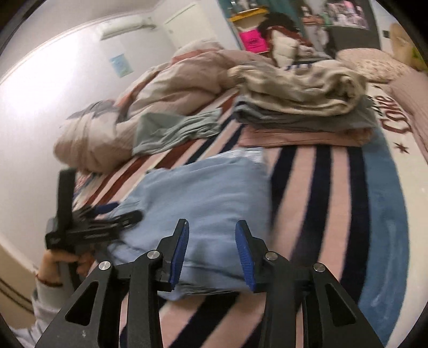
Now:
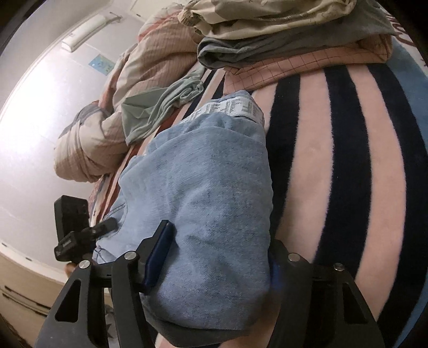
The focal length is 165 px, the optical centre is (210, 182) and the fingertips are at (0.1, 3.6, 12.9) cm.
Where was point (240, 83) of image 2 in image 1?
[255, 139]
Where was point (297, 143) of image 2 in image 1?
[286, 189]
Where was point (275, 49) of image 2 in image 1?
[287, 123]
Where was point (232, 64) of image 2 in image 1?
[252, 123]
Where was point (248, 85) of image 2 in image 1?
[260, 143]
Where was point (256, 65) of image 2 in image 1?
[270, 131]
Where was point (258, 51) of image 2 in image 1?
[275, 121]
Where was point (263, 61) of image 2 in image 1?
[276, 129]
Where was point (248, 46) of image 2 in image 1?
[270, 116]
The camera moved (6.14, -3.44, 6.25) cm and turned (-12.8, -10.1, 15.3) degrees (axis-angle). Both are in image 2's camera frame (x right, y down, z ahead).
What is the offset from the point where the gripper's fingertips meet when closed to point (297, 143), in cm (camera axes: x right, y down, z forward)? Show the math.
In image 1: (286, 189)
Lens distortion: noticeable, but triangulation still works here
Without the rotation = (286, 189) rotated by (12.8, 10.1, -15.3) degrees = (321, 123)
Parallax in x = 321 - 297 = 24 px
Pixels from centre = 321 - 210 = 111 px
Depth = (focal length * move right - pixels from centre * move ahead) / parallax = (165 * 6.14 - 111 * 6.25) / 24 = (1013.1 - 693.75) / 24 = 319.35 / 24 = 13.3 cm
Right of the camera: about 8.1 cm
Down from the camera: about -3.5 cm
From the fingertips = (right, down, depth) - fingertips = (8.1, -3.5, 13.3) - (0.1, 3.6, 12.9) = (8.0, -7.1, 0.4) cm
Between the fingers? no
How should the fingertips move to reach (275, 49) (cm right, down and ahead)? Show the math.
In image 1: (287, 123)
Lens distortion: too large to triangulate
Depth by eye: about 14.1 cm
Right of the camera: about 8.0 cm
Down from the camera: about -16.4 cm
From the fingertips = (right, down, depth) - fingertips = (8.0, -16.4, 14.1) - (0.1, 3.6, 12.9) = (7.9, -20.0, 1.2) cm
Between the fingers? no
